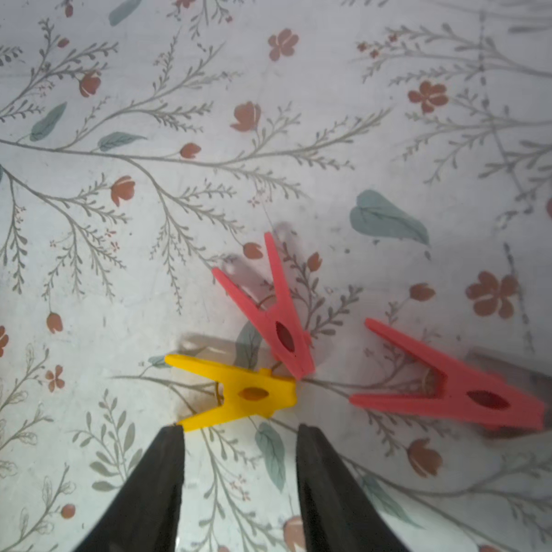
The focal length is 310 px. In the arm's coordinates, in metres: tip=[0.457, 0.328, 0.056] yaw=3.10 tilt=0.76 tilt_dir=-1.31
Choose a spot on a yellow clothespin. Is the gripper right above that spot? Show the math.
Yellow clothespin: pixel (245, 394)
Spot straight below the gripper: (262, 426)
Gap right in the picture ≈ -0.004 m
Gap up in the picture ≈ 0.012 m
Picture right, in the arm's axes = (cos(yaw), sin(yaw)) = (cos(3.10), sin(3.10)) = (-0.999, 0.042)
Picture up, in the arm's axes = (-sin(yaw), cos(yaw)) = (-0.042, -0.999)
Move = gap right × picture right + gap up × picture up = -0.004 × (-0.999, 0.042) + 0.012 × (-0.042, -0.999) = (0.003, -0.012) m
New position = tip + move = (0.457, 0.328) + (0.003, -0.012) = (0.460, 0.316) m
Distance to move = √(0.003² + (-0.012)²) = 0.012 m
Lined up (within 0.02 m)? 0.012 < 0.02, so yes
